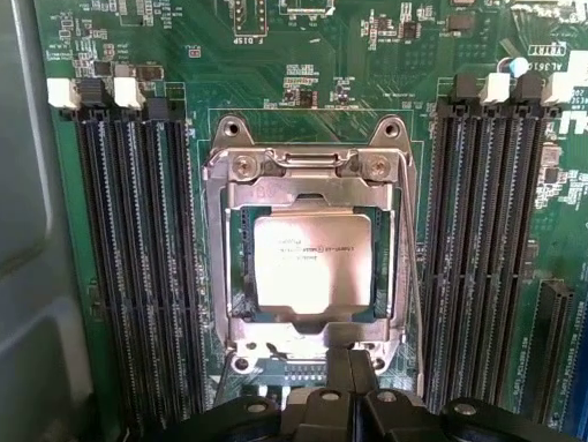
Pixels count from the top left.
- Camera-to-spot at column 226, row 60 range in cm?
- Looks like 15.4cm.
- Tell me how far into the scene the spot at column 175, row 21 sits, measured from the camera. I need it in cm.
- Around 15.1cm.
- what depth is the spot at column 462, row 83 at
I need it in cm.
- 13.6cm from the camera.
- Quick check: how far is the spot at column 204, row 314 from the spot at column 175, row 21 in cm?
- Approximately 10.6cm.
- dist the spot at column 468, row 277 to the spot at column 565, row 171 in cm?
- 5.2cm
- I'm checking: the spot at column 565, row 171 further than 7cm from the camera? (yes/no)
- yes
